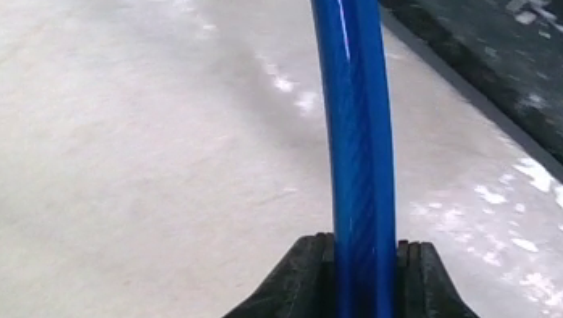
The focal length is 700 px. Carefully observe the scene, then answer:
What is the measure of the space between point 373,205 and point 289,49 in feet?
0.344

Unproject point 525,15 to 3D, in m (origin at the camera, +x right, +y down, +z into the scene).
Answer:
(0.070, -0.041, 0.192)

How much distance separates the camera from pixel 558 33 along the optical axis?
190 mm

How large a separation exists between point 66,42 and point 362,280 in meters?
0.160

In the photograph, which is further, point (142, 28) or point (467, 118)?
point (142, 28)

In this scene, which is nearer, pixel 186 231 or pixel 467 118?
pixel 467 118

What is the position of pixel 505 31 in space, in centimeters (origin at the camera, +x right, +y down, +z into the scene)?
(6.5, -3.7, 19.5)

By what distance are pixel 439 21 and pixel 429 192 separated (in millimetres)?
57

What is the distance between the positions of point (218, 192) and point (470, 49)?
10.2cm

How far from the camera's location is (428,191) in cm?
22.4

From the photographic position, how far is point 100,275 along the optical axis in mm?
282

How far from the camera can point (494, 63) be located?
0.658 feet

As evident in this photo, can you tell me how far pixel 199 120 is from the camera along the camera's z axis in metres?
0.242

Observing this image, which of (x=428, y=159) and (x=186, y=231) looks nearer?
(x=428, y=159)

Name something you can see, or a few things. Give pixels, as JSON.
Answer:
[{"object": "glossy plastic-coated cable", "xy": [347, 73]}]

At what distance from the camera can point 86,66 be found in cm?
24.9

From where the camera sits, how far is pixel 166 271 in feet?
0.889

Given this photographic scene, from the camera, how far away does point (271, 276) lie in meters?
0.116
